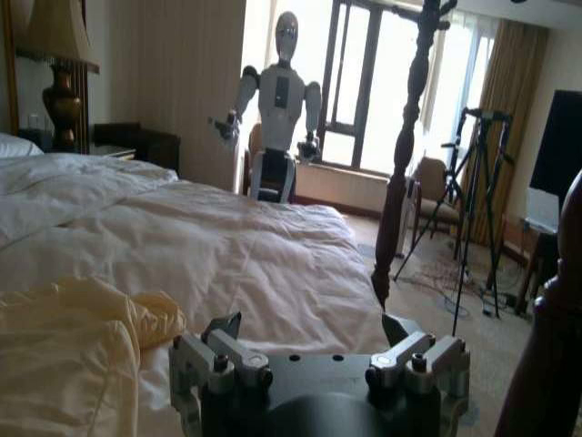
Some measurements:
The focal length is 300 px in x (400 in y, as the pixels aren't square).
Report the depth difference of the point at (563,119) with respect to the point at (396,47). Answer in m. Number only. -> -1.18
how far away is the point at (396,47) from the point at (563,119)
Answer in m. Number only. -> 2.16
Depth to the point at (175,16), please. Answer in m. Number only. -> 3.27
